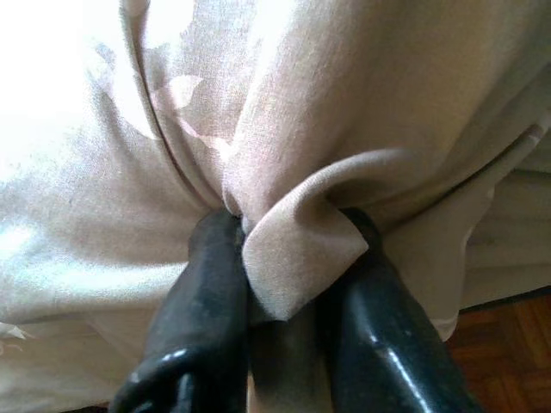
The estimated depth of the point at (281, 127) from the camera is 2.5 in.
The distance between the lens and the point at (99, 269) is 4.0 in.
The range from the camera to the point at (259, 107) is 2.6 in.
